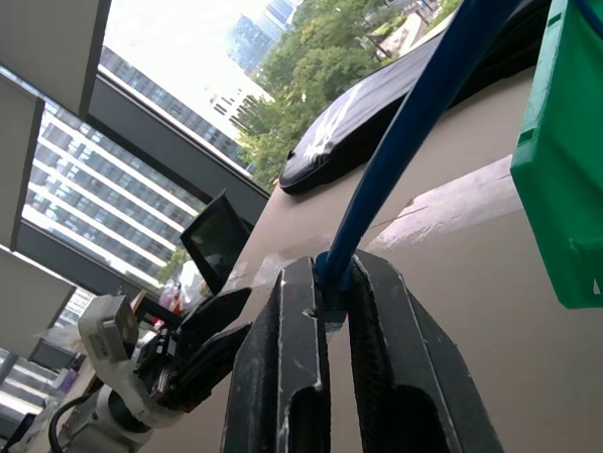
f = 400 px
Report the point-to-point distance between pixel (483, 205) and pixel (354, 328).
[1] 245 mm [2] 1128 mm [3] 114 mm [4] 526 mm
1
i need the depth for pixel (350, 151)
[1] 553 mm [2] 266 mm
1
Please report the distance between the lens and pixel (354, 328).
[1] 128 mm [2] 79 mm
2
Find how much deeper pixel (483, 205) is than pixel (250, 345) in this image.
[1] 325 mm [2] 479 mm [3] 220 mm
3
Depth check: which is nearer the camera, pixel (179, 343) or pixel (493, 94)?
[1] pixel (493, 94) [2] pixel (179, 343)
2
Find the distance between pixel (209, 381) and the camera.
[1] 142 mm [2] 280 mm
2
